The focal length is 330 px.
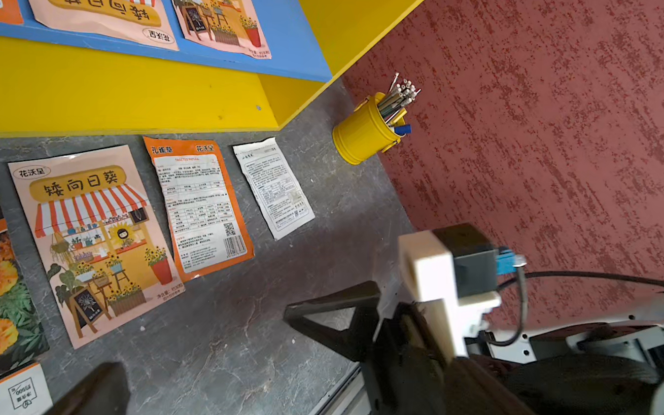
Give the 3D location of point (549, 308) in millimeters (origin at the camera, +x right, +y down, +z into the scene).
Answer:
(435, 191, 766)

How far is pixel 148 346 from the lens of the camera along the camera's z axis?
313 millimetres

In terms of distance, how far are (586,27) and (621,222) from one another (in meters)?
0.325

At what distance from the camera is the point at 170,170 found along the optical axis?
0.391 m

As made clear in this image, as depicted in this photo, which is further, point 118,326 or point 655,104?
point 655,104

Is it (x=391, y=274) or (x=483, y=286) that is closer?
(x=483, y=286)

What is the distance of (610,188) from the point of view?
2.189 feet

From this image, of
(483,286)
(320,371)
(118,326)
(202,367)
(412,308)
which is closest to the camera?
(483,286)

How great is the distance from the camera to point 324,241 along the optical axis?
56.4 cm

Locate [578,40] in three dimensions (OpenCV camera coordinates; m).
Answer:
(0.423, -0.276, 0.637)

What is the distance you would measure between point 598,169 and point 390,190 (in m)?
0.364

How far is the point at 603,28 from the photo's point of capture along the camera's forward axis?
24.29 inches

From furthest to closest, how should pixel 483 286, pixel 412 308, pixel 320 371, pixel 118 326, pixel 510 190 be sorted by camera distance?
pixel 510 190 > pixel 320 371 > pixel 118 326 > pixel 412 308 > pixel 483 286

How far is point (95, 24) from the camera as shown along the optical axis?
0.750 feet

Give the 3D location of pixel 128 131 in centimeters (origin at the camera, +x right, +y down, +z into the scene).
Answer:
(-24.5, -8.6, 36.5)

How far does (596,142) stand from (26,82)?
2.810ft

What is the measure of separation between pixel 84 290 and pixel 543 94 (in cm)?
78.7

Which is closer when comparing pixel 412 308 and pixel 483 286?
pixel 483 286

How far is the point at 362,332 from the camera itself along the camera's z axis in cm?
28.9

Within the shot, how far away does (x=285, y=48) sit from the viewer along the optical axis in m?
0.423

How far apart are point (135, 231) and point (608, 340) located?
0.427 m

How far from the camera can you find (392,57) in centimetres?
80.9

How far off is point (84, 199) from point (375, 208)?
53.4cm
